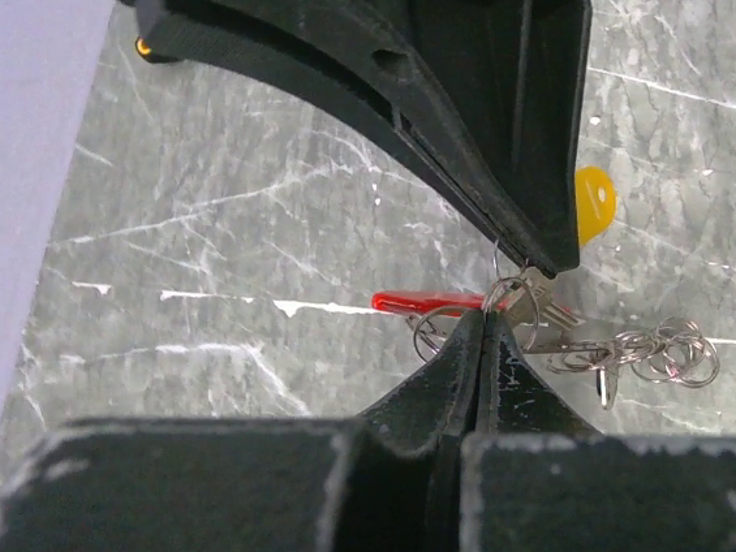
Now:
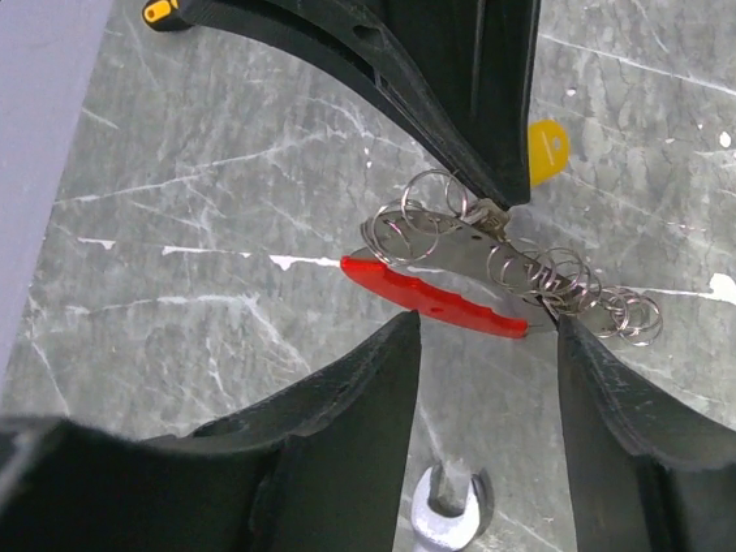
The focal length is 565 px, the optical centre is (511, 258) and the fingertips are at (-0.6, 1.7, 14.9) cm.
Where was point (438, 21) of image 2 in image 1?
[472, 48]
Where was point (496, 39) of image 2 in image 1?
[536, 70]
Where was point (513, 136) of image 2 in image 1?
[560, 187]
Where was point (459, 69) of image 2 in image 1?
[496, 106]
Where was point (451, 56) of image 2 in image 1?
[487, 91]
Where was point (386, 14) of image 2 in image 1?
[414, 37]
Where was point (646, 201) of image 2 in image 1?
[684, 239]
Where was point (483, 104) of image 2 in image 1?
[526, 149]
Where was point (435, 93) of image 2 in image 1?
[473, 136]
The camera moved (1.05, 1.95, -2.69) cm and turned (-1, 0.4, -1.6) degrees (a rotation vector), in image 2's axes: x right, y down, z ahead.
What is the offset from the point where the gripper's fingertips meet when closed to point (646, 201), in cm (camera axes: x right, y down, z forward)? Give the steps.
Same point in image 1: (684, 239)
Lens distortion: small
With the camera's turn undone = (684, 239) rotated by (1, -0.4, 1.6) degrees = (680, 234)
Shift in x = 680 − 646 = 34 px
Pixels from centre = 680 − 511 = 169 px
Depth = (focal length × move right − pixels from centre × move ahead) / shift = (565 × 1.05 − 169 × (-2.69)) / 34 = (593.25 − (-454.61)) / 34 = 1047.86 / 34 = 30.8 cm
Right of the camera = (x − centre x) × depth / focal length = (646 − 511) × 30.8 / 565 = 7.4 cm
Down from the camera = (y − centre y) × depth / focal length = (201 − 258) × 30.8 / 565 = -3.1 cm
Offset = (right, down, depth) − fingertips = (7.4, -3.1, 30.8) − (-0.6, 1.7, 14.9) = (8.0, -4.8, 15.9) cm
Between the fingers? no
